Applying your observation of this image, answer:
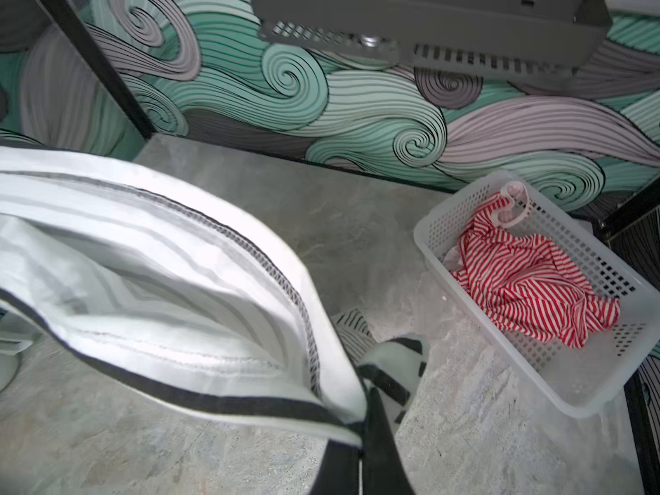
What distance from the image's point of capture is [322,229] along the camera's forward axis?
2.041 ft

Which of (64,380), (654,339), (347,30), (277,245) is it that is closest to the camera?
(277,245)

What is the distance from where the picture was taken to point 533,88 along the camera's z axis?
45.0 centimetres

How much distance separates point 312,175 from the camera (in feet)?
2.284

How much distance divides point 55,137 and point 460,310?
904mm

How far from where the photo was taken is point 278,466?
0.434 metres

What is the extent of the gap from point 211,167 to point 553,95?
741 millimetres

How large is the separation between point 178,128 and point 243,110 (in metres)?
0.237

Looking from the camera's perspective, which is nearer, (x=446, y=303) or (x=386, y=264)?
(x=446, y=303)

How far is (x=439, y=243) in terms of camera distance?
21.88 inches

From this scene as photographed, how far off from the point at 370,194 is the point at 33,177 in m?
0.577

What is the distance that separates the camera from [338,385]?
0.085 m

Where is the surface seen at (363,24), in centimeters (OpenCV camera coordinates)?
(4.0, -24.0, 31.5)

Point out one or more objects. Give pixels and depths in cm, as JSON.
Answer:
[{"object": "white basket", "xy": [583, 381], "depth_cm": 38.0}]

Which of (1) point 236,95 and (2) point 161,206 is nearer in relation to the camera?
(2) point 161,206

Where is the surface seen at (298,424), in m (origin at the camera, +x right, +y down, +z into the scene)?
(-0.007, 0.042, 0.072)

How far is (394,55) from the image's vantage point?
331 mm

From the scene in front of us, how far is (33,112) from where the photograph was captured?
0.613m
